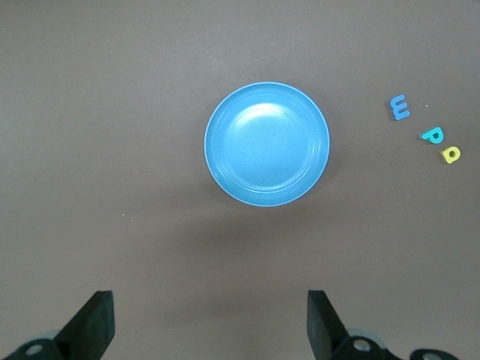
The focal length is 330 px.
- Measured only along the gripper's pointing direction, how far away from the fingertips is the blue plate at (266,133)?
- 37.9 cm
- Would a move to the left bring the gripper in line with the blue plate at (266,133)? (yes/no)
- no
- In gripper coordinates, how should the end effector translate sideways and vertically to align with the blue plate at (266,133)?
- right: 6.5 cm and up: 9.4 cm
